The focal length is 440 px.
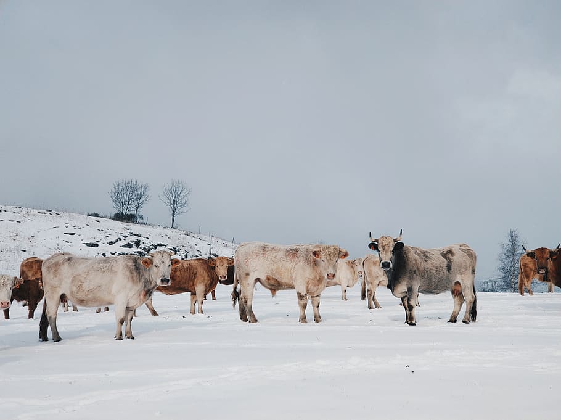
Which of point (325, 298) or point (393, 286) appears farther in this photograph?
point (325, 298)

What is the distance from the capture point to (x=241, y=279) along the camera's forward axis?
38.9 feet

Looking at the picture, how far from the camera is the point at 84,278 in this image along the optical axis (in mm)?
9352

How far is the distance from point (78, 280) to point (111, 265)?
0.71 m

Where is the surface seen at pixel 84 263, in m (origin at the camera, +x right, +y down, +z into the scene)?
(-4.28, 1.15, 9.59)

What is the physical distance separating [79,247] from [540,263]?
108ft

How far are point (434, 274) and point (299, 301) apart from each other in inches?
135

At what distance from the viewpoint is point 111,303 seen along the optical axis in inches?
372

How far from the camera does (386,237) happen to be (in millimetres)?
10695

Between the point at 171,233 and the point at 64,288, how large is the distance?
138 feet

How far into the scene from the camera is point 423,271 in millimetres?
10844

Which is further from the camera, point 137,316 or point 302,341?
point 137,316

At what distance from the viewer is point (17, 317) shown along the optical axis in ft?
46.5

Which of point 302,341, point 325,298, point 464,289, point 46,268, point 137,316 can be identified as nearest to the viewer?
point 302,341

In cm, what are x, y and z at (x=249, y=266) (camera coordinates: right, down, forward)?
(-83, 150, 1175)

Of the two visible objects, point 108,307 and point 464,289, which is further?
point 108,307

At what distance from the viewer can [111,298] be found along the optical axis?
369 inches

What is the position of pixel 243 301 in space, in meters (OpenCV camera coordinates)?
(-0.97, 2.40, 11.59)

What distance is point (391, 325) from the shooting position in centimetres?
999

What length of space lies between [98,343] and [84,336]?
51.2 inches

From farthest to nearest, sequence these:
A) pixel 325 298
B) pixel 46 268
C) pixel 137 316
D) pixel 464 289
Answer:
pixel 325 298, pixel 137 316, pixel 464 289, pixel 46 268

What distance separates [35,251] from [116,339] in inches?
1144

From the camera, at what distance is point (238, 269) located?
39.5 ft
